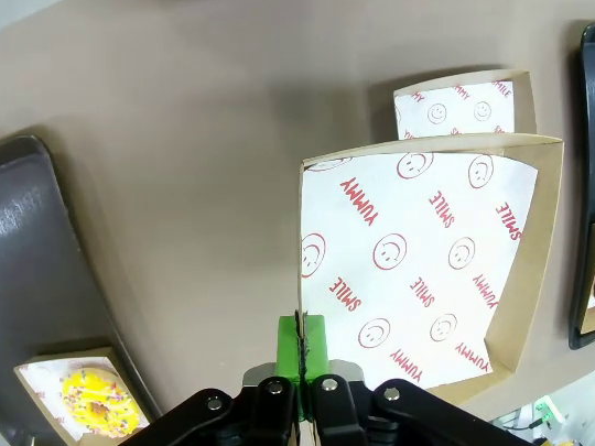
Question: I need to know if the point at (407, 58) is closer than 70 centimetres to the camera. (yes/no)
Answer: yes

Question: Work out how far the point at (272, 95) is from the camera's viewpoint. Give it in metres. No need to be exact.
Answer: around 0.30 metres

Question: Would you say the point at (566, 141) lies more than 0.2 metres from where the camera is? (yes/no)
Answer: yes

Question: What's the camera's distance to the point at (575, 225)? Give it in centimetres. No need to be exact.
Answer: around 37 centimetres

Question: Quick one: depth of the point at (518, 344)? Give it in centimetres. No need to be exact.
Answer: around 19 centimetres

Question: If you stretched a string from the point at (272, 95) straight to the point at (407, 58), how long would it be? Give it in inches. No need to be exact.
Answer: around 5 inches

